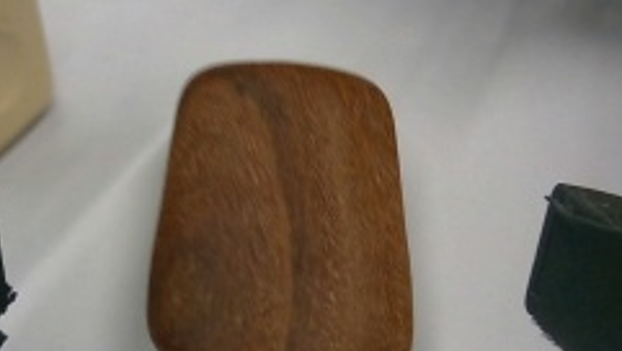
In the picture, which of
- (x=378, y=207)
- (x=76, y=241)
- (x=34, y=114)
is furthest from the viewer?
(x=34, y=114)

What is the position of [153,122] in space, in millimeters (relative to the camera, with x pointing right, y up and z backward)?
(-76, 25, -264)

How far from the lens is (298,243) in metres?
0.172

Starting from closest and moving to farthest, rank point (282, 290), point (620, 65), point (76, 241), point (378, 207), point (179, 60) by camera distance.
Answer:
point (282, 290)
point (378, 207)
point (76, 241)
point (179, 60)
point (620, 65)

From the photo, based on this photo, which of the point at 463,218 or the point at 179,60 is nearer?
the point at 463,218

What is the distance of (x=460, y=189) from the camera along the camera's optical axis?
26.4cm

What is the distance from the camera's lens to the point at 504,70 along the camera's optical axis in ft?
1.095

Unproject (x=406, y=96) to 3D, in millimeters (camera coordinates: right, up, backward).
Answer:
(48, 40, -305)

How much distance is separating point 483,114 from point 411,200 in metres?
0.077

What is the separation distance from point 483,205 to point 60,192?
18.4 centimetres

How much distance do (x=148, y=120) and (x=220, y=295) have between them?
5.17 inches

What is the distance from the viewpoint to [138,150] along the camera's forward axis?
249 millimetres

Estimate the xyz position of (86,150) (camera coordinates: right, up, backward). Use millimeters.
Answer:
(-102, 11, -244)

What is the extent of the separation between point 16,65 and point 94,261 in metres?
0.088

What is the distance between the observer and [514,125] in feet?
0.990

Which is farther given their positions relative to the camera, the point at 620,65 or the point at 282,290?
the point at 620,65

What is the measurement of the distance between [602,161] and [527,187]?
0.152 feet

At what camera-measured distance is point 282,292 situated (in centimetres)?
16.2

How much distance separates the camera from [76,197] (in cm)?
22.6

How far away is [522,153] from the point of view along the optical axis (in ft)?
0.941

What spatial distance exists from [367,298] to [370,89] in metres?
0.089

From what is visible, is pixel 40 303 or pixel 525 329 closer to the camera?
pixel 40 303

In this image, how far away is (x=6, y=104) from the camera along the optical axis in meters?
0.222
